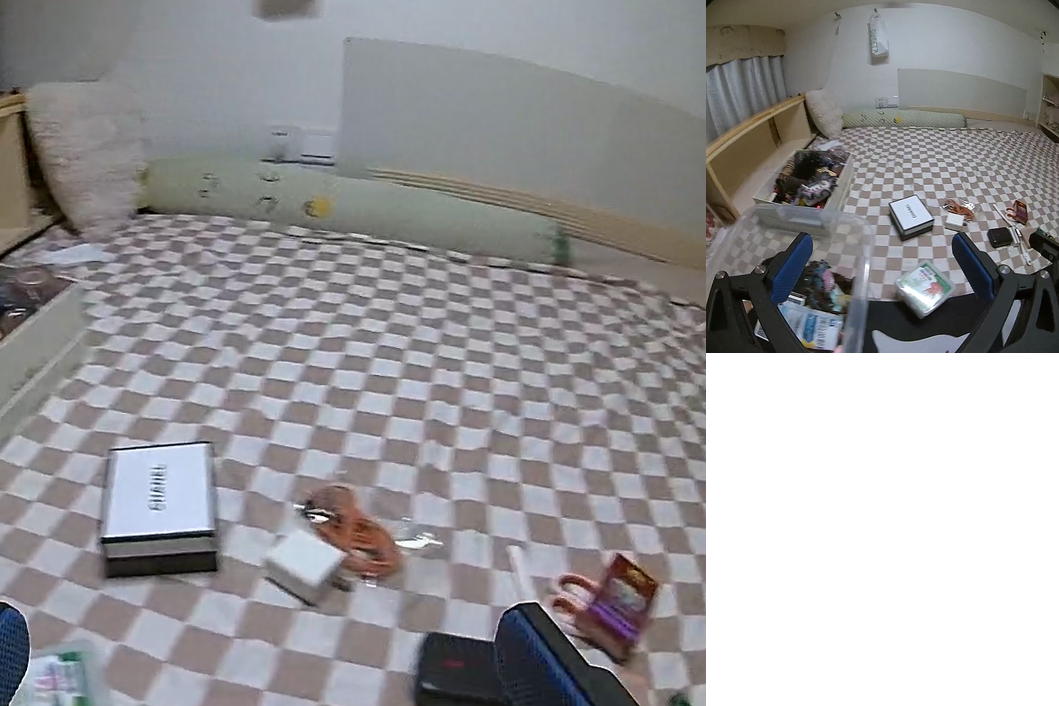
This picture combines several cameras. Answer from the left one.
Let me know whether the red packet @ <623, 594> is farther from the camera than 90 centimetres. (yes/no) no
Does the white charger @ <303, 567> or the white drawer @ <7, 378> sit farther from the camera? Of the two, the white charger @ <303, 567> and the white drawer @ <7, 378>, the farther is the white drawer.
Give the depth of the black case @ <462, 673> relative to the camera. The z-distance from the camera to the black case @ <462, 673> is 31.9 centimetres.
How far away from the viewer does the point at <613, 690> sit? As far as I can tell, the point at <613, 690> is 7.2 centimetres from the camera.
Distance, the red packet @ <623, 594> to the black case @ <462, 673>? The straight-line distance between the red packet @ <623, 594> and the black case @ <462, 673> is 15.7 centimetres.
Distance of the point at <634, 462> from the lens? The point at <634, 462> has a depth from the camera of 55.1 centimetres.
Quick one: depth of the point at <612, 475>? Measured from the camera, the point at <612, 475> is 53.2 centimetres away.
